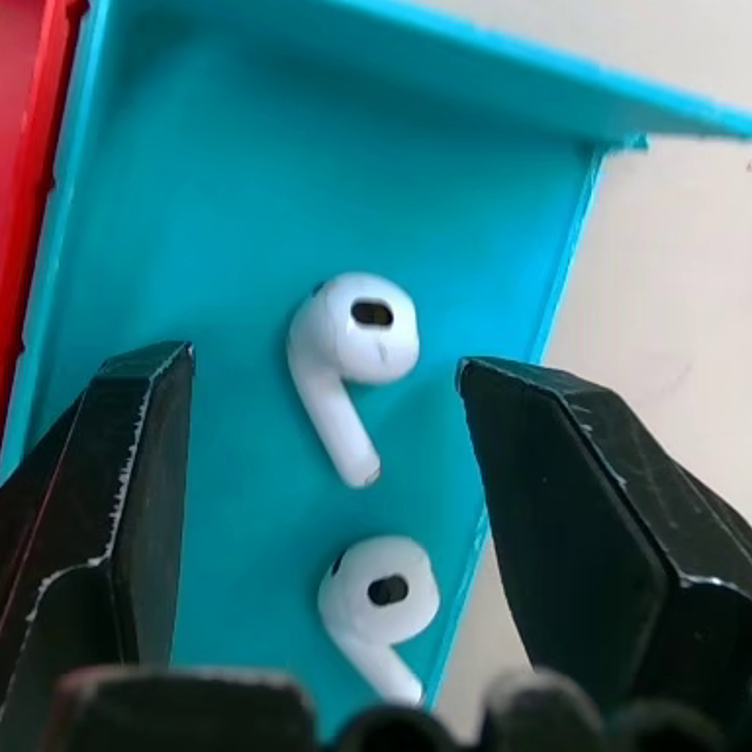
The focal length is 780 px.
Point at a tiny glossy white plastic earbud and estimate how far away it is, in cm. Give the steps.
Pixel: (378, 592)
Edges: (364, 678), (390, 537)
Span in pixels = sqrt((390 - 364)**2 + (678 - 537)**2) = 143 px
Actual span ~ 2.3 cm
Distance = focal length * actual span / span in pixels = 780 * 2.3 / 143 = 12.5 cm
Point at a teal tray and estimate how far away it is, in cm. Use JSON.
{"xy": [279, 128], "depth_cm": 10.5}
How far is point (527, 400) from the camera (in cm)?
8.4
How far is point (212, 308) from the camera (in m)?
0.109
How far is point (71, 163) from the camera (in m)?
0.083
